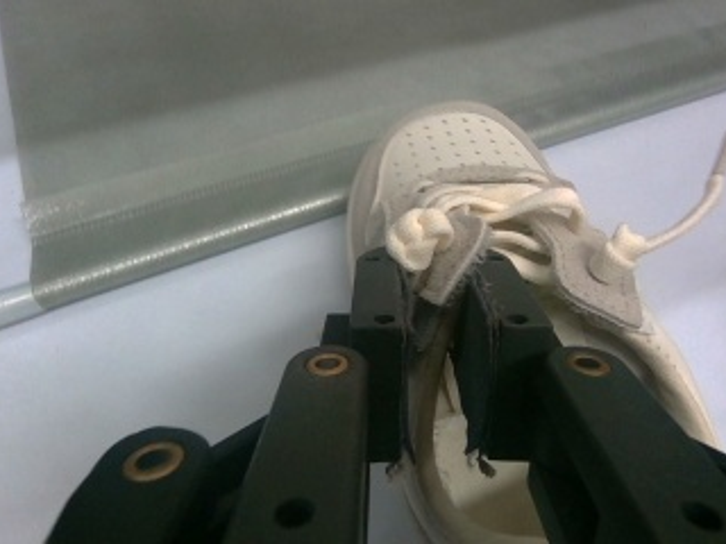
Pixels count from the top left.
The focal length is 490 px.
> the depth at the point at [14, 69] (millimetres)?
223 millimetres
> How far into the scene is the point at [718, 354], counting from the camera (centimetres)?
16.7 centimetres
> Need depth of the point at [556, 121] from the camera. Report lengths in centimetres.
22.1 centimetres
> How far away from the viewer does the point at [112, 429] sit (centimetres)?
14.8 centimetres
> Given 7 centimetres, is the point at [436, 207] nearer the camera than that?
no
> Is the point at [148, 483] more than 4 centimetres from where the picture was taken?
yes
